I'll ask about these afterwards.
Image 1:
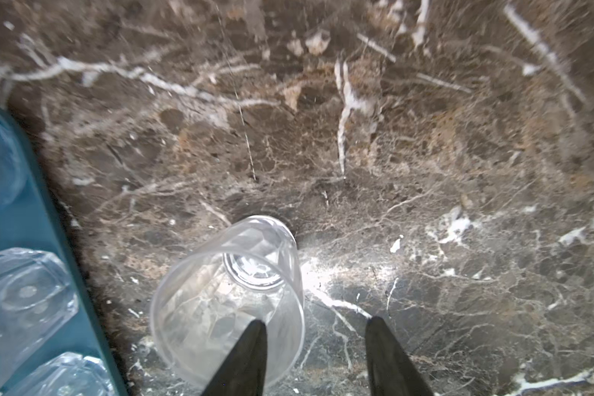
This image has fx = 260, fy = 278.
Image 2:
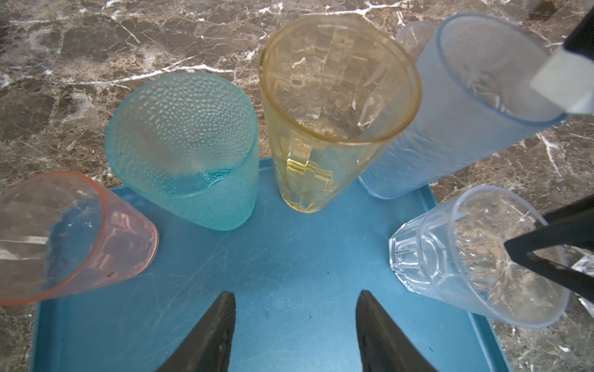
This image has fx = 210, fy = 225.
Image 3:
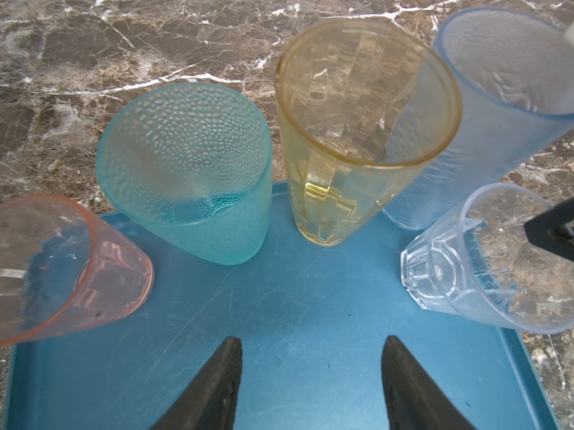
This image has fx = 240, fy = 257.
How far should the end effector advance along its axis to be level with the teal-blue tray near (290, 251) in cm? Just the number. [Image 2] 9.8
